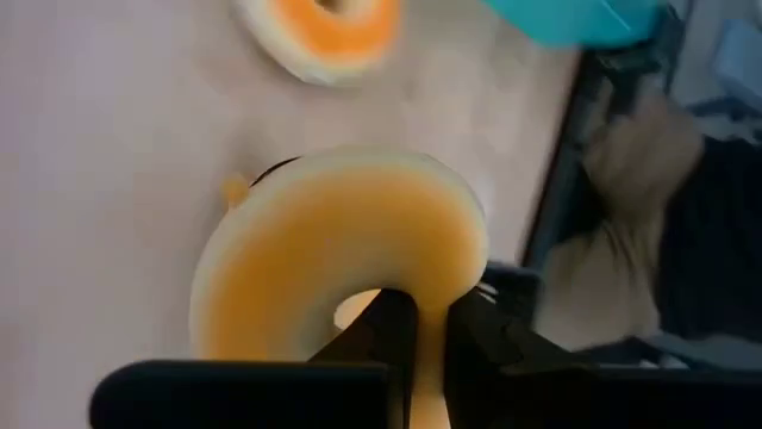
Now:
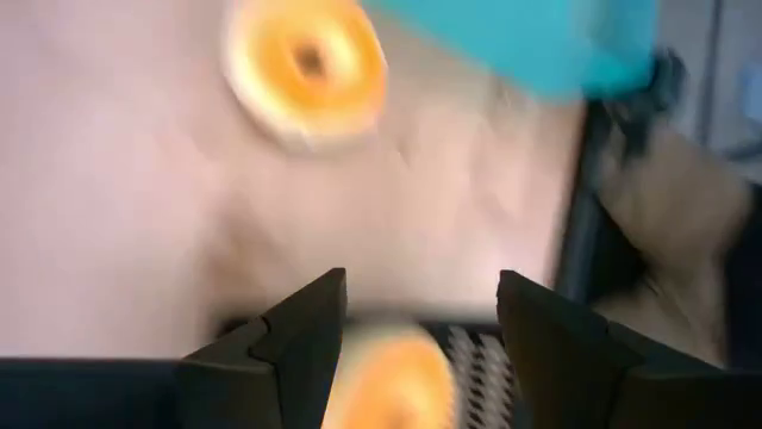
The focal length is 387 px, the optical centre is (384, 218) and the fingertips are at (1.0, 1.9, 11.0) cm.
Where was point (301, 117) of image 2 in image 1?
[316, 50]
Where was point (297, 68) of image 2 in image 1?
[315, 4]
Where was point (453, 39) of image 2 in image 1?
out of view
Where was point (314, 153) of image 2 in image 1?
[326, 85]
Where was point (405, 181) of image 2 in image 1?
[408, 117]
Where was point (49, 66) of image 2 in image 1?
out of view
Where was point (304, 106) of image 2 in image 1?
[320, 37]
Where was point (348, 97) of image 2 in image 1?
[362, 35]
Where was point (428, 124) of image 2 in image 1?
[434, 65]
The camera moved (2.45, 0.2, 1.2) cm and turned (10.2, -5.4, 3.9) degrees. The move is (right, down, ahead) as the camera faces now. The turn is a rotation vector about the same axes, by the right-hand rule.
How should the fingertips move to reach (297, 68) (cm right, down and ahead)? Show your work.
In image 1: (315, 4)
Lens distortion: small
Without the rotation = (315, 4) rotated by (-10.2, 5.4, -3.9) degrees = (345, 92)
Parallax in x = 345 - 297 = 48 px
Pixels from centre = 345 - 384 = -39 px
Depth = (focal length · move right - pixels from centre · move ahead) / parallax = (387 · 2.45 - (-39) · 1.2) / 48 = (948.15 - (-46.8)) / 48 = 994.95 / 48 = 20.7 cm
Right of the camera = (x - centre x) · depth / focal length = (297 - 384) · 20.7 / 387 = -4.7 cm
Down from the camera = (y - centre y) · depth / focal length = (68 - 218) · 20.7 / 387 = -8.0 cm
Offset = (right, down, depth) - fingertips = (-4.7, -8.0, 20.7) - (1.0, 1.9, 11.0) = (-5.7, -9.9, 9.7) cm
Would the fingertips close on that exact spot? no
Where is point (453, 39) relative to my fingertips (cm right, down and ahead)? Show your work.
In image 1: out of view, so can't triangulate
Estimated depth ≈ 26.5 cm
Right of the camera = (x - centre x) · depth / focal length = (453 - 384) · 26.5 / 387 = 4.7 cm
Down from the camera = (y - centre y) · depth / focal length = (39 - 218) · 26.5 / 387 = -12.3 cm
Offset = (right, down, depth) - fingertips = (4.7, -12.3, 26.5) - (1.0, 1.9, 11.0) = (3.7, -14.2, 15.5) cm
Would the fingertips close on that exact spot? no
